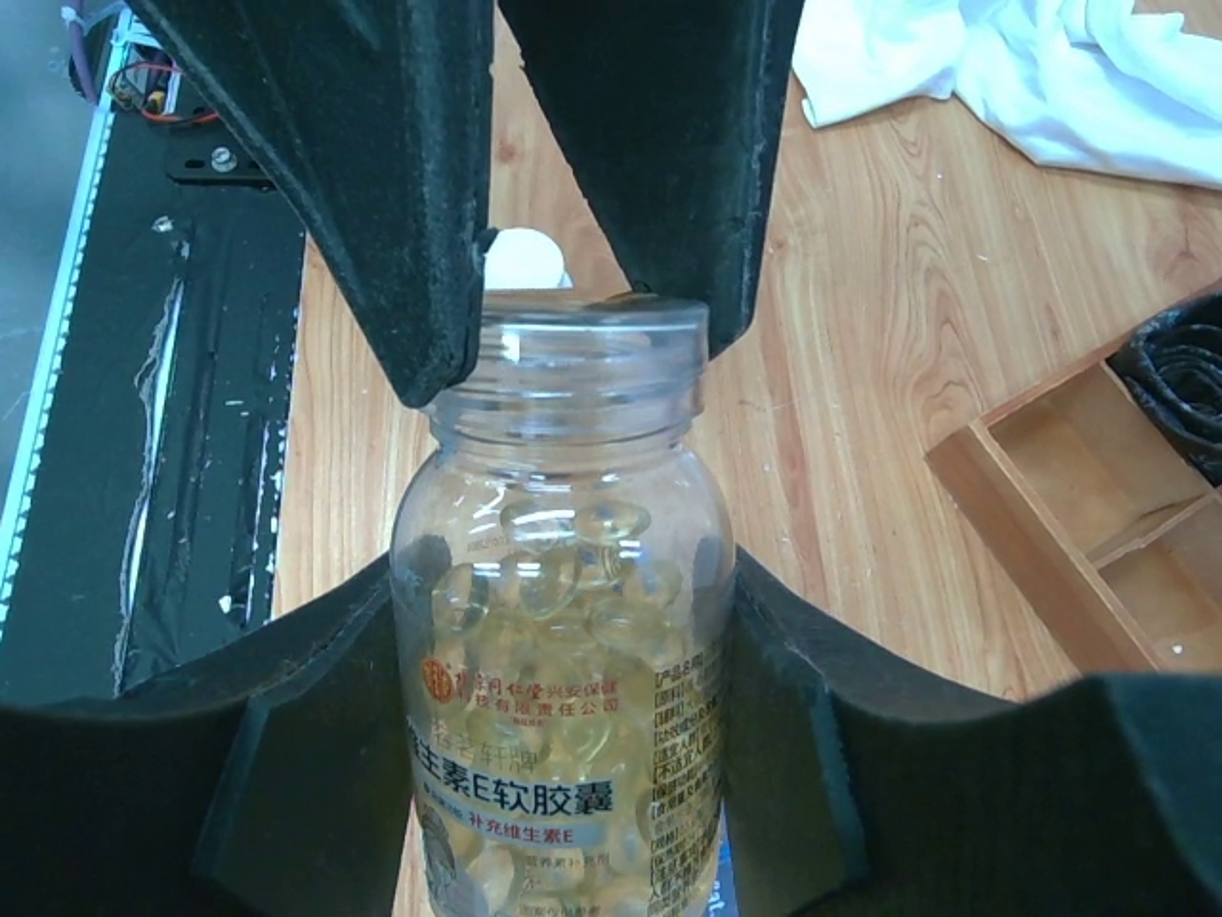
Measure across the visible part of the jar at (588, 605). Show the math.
Real size ≈ 4.6 cm
Edge pixels: (396, 605), (730, 605)
Size in pixels = 730 - 396 = 334 px
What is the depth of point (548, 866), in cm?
9.8
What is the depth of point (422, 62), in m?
0.068
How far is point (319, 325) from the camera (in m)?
0.406
